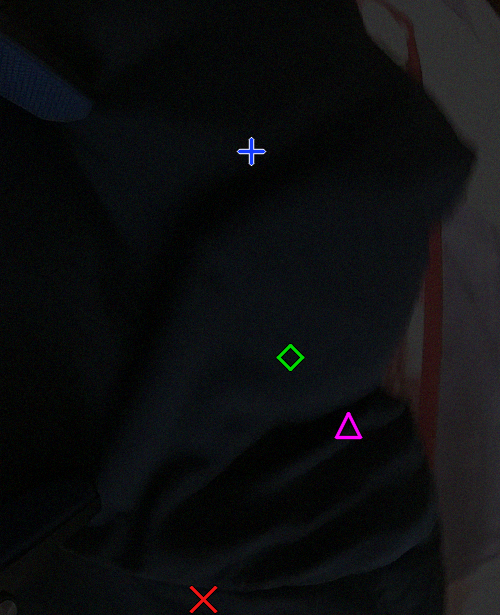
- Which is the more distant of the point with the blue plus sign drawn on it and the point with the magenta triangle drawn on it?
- the point with the magenta triangle drawn on it
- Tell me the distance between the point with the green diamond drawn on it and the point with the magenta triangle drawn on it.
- 46 mm
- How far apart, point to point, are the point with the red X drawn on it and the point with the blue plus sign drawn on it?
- 184 mm
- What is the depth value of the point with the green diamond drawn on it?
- 126 mm
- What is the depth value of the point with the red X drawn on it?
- 115 mm
